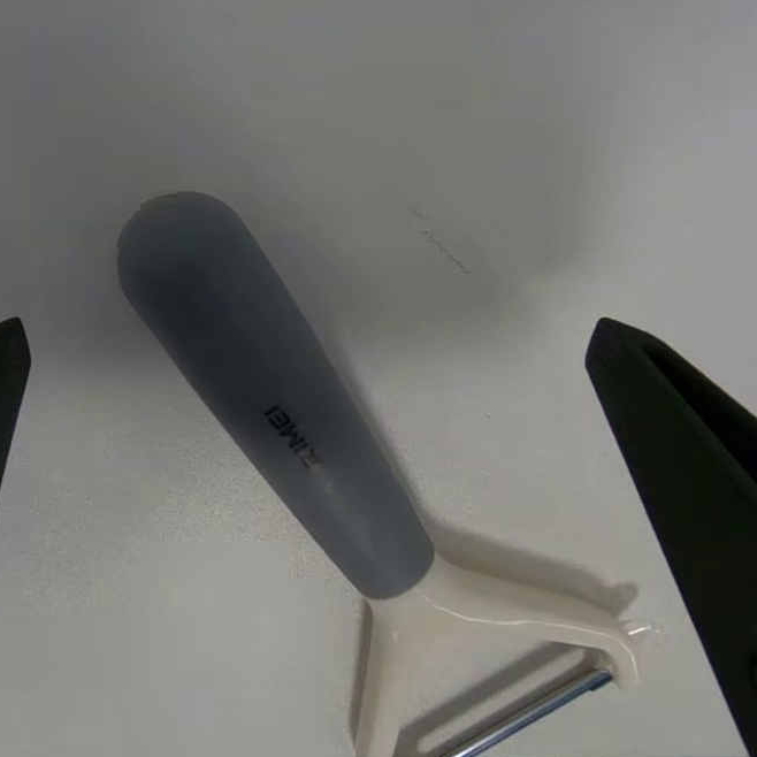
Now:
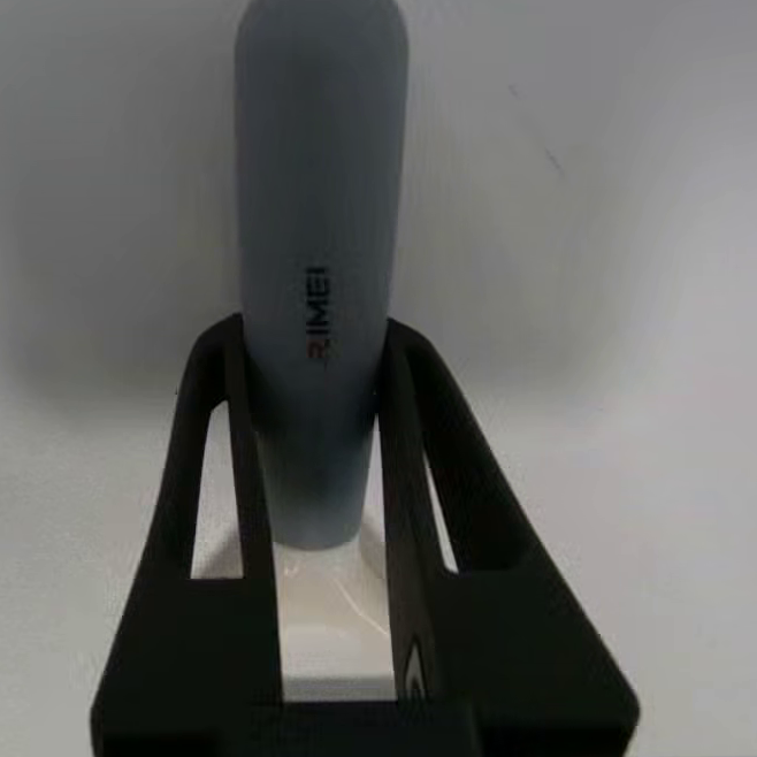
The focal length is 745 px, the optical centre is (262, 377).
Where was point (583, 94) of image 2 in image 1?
[469, 199]
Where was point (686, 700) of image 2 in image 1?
[645, 702]
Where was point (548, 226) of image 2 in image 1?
[456, 307]
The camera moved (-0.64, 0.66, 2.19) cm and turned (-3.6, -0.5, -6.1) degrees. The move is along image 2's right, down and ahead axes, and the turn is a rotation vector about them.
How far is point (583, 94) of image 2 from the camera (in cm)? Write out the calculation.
In image 1: (469, 199)
Lens distortion: small
Corrected for the turn = (469, 199) rotated by (3.6, 0.5, 6.1) degrees = (500, 172)
Shift in x = 500 − 583 = -83 px
Pixels from centre = 500 − 262 = 238 px
Depth = (focal length × move right − pixels from centre × move ahead) / shift = (745 × (-0.64) − 238 × 2.19) / (-83) = (-476.8 − 521.22) / (-83) = -998.02 / (-83) = 12.0 cm
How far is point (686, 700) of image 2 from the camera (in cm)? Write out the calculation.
In image 1: (645, 702)
Lens distortion: small
Corrected for the turn = (645, 702) rotated by (3.6, 0.5, 6.1) degrees = (609, 687)
Shift in x = 609 − 686 = -77 px
Pixels from centre = 609 − 262 = 347 px
Depth = (focal length × move right − pixels from centre × move ahead) / shift = (745 × (-0.64) − 347 × 2.19) / (-77) = (-476.8 − 759.93) / (-77) = -1236.73 / (-77) = 16.1 cm
